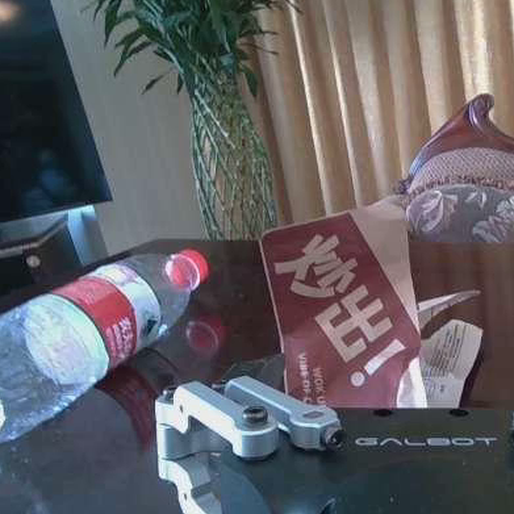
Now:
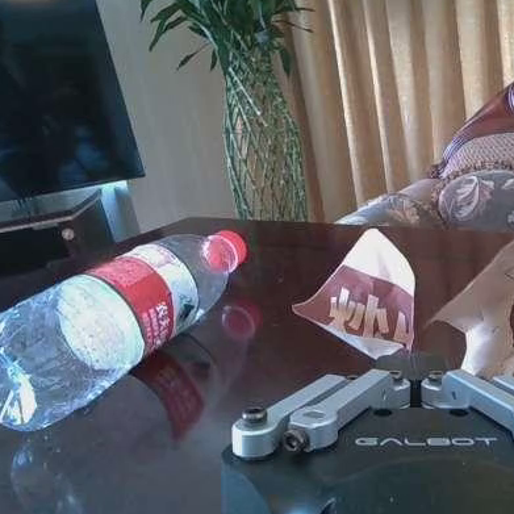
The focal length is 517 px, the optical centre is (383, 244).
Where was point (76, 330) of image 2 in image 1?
[42, 346]
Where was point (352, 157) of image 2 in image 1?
[322, 175]
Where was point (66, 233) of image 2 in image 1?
[31, 260]
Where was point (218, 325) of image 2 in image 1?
[182, 340]
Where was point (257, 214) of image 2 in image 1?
[227, 235]
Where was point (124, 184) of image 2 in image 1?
[90, 209]
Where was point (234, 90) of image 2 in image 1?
[201, 113]
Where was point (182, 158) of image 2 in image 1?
[150, 181]
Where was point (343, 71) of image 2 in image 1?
[310, 92]
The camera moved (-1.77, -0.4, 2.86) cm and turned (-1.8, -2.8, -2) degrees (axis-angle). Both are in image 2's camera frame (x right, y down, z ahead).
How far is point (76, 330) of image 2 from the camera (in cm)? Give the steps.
Match in image 1: (42, 346)
Lens distortion: small
Without the rotation = (42, 346) rotated by (1.8, 2.8, 2) degrees = (76, 315)
Disparity in y = 315 − 330 = -15 px
Pixels from centre = 315 − 244 = 71 px
Depth = (focal length × move down − pixels from centre × move ahead) ÷ disparity = (517 × (-0.4) − 71 × 2.86) ÷ (-15) = (-206.8 − 203.06) ÷ (-15) = -409.86 ÷ (-15) = 27.3 cm
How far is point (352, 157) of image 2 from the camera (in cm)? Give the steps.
Match in image 1: (322, 175)
Lens distortion: small
Without the rotation = (322, 175) rotated by (1.8, 2.8, 2) degrees = (350, 157)
Disparity in x = 350 − 352 = -2 px, too small to triangulate
Depth by eye ≈ 258.8 cm
